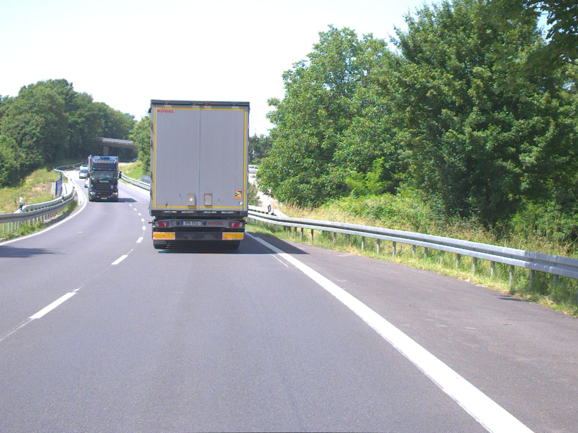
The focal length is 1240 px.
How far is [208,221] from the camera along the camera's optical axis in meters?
34.4

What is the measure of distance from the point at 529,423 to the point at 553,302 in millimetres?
11340

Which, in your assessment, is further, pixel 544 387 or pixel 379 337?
pixel 379 337

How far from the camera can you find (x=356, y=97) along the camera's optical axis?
7681cm

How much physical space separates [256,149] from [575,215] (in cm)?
1753

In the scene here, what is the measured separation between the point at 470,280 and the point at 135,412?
51.8ft

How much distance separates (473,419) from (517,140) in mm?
28309

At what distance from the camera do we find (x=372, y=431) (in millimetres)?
7727

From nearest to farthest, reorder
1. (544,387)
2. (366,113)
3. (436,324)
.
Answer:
1. (544,387)
2. (436,324)
3. (366,113)

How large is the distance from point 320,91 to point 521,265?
53208 mm

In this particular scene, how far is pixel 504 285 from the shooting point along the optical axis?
2234cm

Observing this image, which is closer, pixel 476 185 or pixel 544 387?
pixel 544 387

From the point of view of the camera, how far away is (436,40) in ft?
127

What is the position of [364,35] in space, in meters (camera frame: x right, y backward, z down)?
(4.79, -78.70, -11.41)

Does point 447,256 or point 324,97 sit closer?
point 447,256

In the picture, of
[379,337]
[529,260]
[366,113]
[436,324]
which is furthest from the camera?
[366,113]

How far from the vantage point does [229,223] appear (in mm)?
32722

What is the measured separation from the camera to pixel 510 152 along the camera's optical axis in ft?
117

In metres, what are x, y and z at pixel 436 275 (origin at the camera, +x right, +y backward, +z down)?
(2.83, -23.72, 1.13)

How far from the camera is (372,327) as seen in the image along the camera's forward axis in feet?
43.7

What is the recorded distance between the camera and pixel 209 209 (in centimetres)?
3505

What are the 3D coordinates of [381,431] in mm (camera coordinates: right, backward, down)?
(580, -7767, 1340)

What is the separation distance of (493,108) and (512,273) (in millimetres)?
13221
